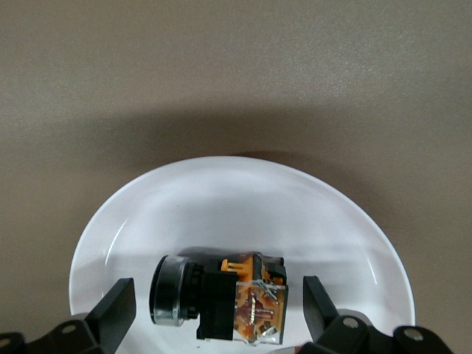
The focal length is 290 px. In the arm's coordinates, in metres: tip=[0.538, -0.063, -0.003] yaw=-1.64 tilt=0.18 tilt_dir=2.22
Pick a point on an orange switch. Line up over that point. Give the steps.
Orange switch: pixel (222, 299)
Where the gripper would land: (218, 282)
Error right in the image: about 0.006 m
Error up in the image: about 0.005 m (measured in the arm's xy plane; from this camera angle, the point appears below the landing spot)
Image right, in the arm's axes = (cos(yaw), sin(yaw)) = (cos(-1.64), sin(-1.64)) = (-0.069, -0.998)
Image up, in the arm's axes = (-sin(yaw), cos(yaw)) = (0.998, -0.069)
Move = error right * image right + error up * image up = 0.006 * (-0.069, -0.998) + 0.005 * (0.998, -0.069) = (0.005, -0.006) m
Target = tip + move = (0.538, -0.063) + (0.005, -0.006) = (0.543, -0.069) m
Distance to move = sqrt(0.005^2 + (-0.006)^2) = 0.008 m
Lined up before the move (within 0.02 m)? 0.008 < 0.02, so yes
